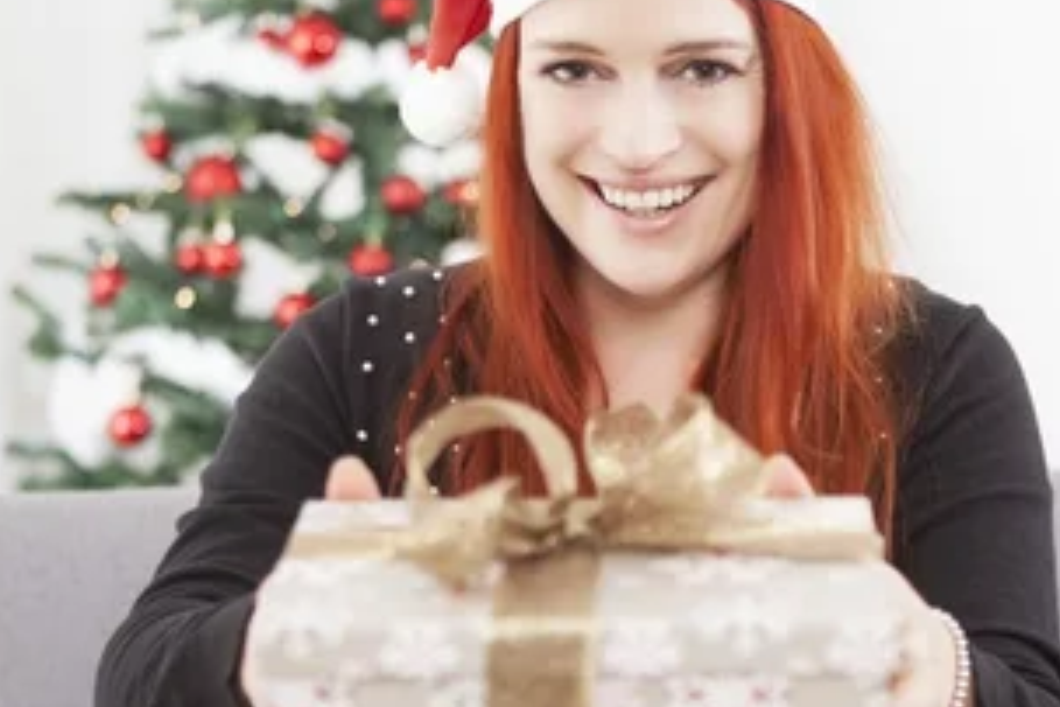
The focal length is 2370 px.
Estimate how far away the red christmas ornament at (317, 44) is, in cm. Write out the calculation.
Edges: (285, 40), (342, 40)
Actual size ≈ 7.8 cm
Size in pixels = 342 - 285 = 57 px
Distance = focal length · actual size / size in pixels = 2370 · 7.8 / 57 = 324.3 cm
